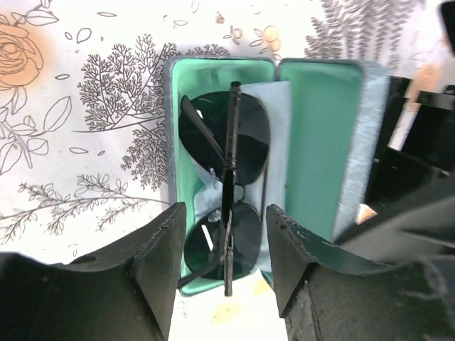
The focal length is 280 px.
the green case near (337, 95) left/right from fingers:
2 inches right
